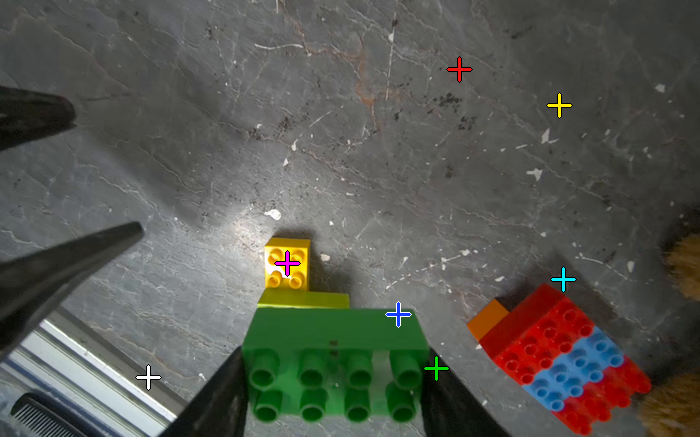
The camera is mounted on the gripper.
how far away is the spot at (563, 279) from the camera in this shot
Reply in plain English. Depth: 20.1 cm.
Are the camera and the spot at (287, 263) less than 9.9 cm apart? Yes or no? no
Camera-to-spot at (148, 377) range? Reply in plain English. Around 23.0 cm.
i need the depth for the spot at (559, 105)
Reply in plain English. Approximately 17.0 cm.
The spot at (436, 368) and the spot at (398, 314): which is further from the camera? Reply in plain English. The spot at (398, 314), I'd say.
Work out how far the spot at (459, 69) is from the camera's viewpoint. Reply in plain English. 16.6 cm from the camera.
